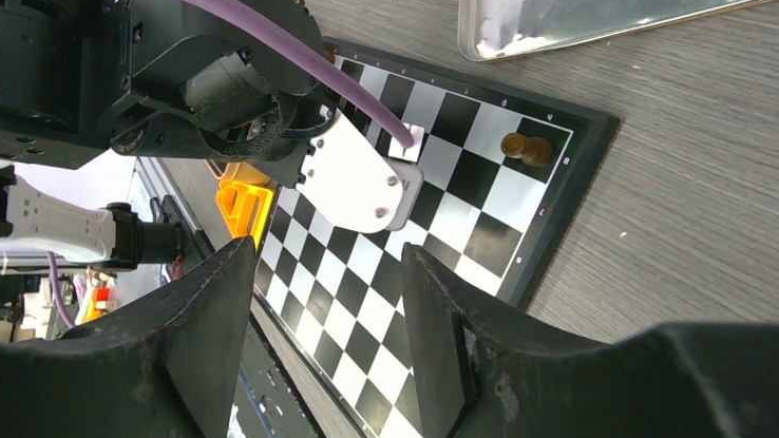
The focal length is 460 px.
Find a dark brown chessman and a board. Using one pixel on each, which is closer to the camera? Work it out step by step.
Dark brown chessman: at (528, 149), depth ≈ 24.9 cm
Board: at (497, 205), depth ≈ 28.6 cm
Comparison: 24.9 < 28.6
Closer: dark brown chessman
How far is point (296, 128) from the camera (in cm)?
27.8
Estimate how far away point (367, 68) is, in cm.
38.9
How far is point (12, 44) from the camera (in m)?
0.17
